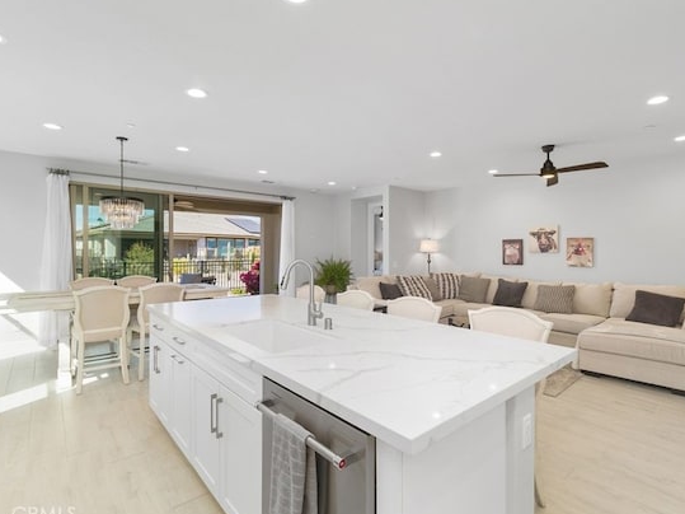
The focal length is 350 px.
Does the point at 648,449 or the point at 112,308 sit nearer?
the point at 648,449

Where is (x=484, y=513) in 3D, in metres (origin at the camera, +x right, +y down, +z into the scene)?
(0.47, 0.84, 1.14)

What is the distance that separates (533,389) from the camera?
4.30 ft

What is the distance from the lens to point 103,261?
5323 mm

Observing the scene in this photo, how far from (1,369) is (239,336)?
3.84 meters

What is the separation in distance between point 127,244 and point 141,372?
2.60 m

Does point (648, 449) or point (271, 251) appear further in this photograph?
point (271, 251)

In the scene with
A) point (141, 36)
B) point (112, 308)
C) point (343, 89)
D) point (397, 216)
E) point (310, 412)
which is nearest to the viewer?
point (310, 412)

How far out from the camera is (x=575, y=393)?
3.27m

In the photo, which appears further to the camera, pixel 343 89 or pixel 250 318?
pixel 343 89

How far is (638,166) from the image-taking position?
4616 millimetres

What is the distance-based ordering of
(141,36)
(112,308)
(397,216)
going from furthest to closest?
(397,216)
(112,308)
(141,36)

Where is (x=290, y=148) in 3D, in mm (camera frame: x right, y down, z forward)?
(-629, -1331, 4272)

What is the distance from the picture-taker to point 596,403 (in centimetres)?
304

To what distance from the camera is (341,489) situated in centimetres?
102

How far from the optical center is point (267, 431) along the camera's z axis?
4.23 feet

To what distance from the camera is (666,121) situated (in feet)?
10.4

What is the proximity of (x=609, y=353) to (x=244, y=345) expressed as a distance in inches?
152

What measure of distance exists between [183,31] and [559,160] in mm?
4609

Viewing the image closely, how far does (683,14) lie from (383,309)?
14.0 ft

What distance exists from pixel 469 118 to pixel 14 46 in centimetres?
331

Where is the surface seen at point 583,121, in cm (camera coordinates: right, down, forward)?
(226, -127, 319)

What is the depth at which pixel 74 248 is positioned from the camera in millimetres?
5038
